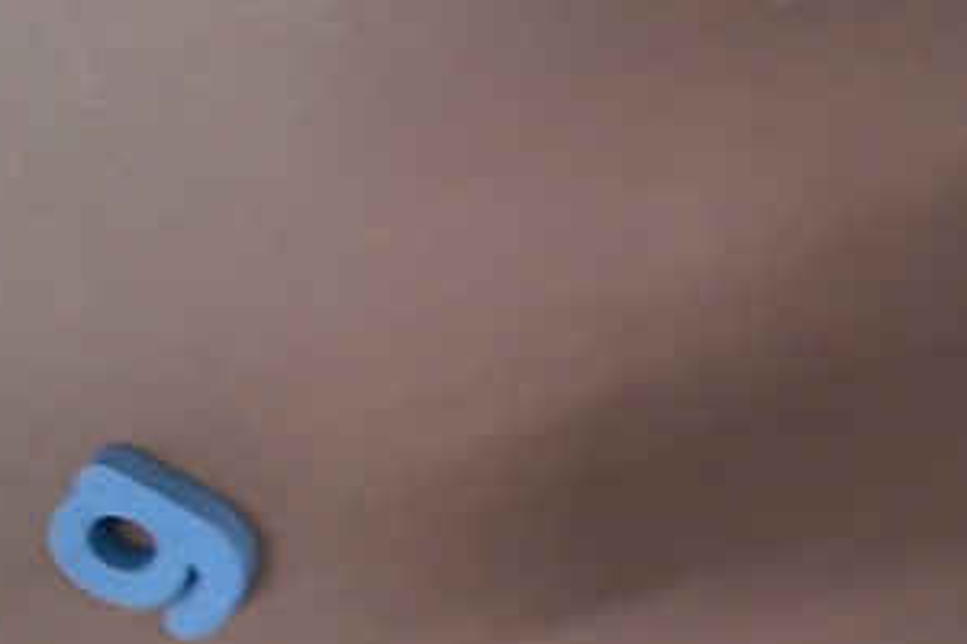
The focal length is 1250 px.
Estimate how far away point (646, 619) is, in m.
0.23
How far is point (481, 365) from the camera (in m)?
0.21
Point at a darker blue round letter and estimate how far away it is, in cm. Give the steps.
Location: (156, 542)
Edge pixels: (65, 496), (247, 594)
Span in pixels = √((247 − 65)² + (594 − 496)²) = 207 px
Actual span ≈ 3.4 cm
Depth = focal length × actual span ÷ span in pixels = 1250 × 3.4 ÷ 207 = 20.5 cm
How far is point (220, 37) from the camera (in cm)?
18.6
